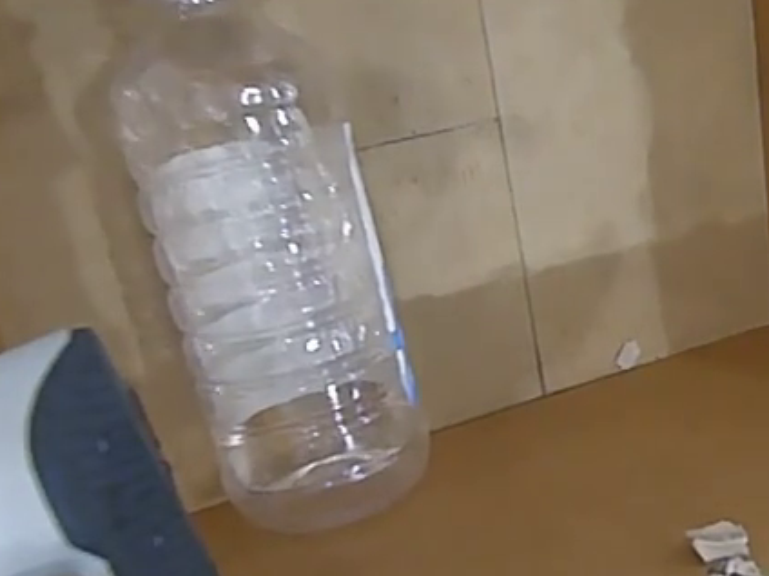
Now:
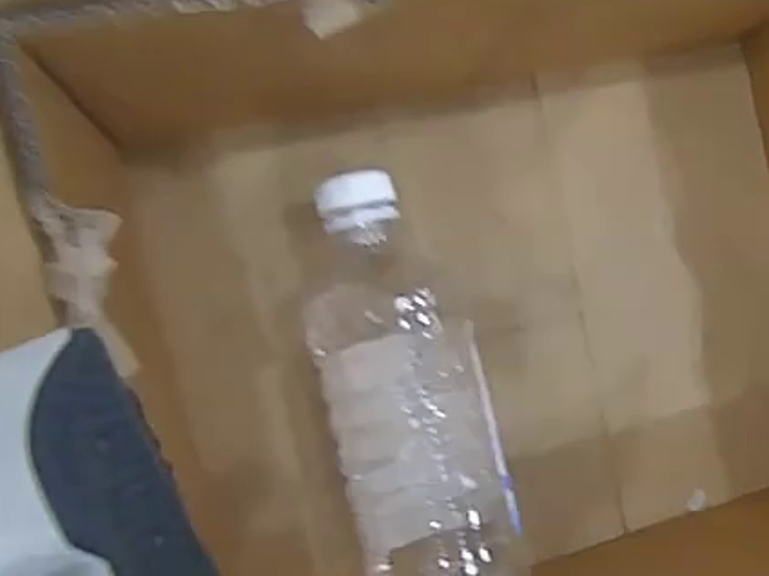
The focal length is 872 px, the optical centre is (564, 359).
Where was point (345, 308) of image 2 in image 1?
[172, 99]
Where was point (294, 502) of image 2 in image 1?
[123, 354]
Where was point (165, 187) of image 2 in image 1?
out of view
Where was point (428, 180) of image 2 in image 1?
out of view
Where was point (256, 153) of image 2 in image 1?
out of view
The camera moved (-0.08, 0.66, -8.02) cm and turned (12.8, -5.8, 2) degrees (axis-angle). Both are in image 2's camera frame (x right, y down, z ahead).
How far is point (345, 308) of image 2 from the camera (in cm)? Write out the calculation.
Same point in image 1: (172, 99)
Lens distortion: too large to triangulate
Estimated depth ≈ 33.2 cm
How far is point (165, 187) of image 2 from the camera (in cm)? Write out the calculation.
Same point in image 1: out of view, so can't triangulate
Estimated depth ≈ 35.3 cm
